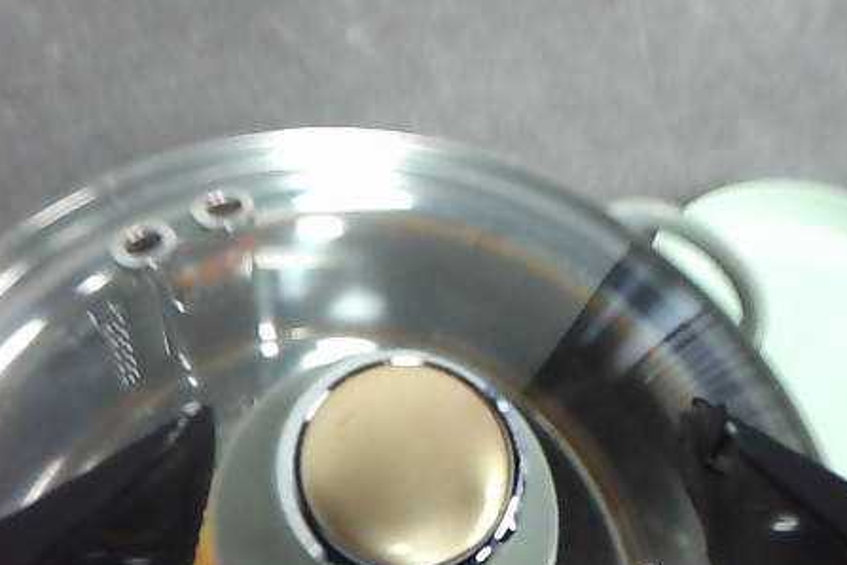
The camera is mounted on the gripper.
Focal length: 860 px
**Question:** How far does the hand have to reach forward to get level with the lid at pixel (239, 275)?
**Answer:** Something like 0.133 m.

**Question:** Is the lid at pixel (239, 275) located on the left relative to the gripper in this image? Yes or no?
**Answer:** Yes.

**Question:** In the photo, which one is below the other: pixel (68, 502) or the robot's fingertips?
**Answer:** Pixel (68, 502) appears below the robot's fingertips in the photo.

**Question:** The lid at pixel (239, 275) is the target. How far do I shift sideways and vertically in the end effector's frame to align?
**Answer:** The gripper should go 0.065 m to the left and 0.027 m down.

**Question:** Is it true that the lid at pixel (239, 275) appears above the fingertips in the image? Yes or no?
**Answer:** Yes.

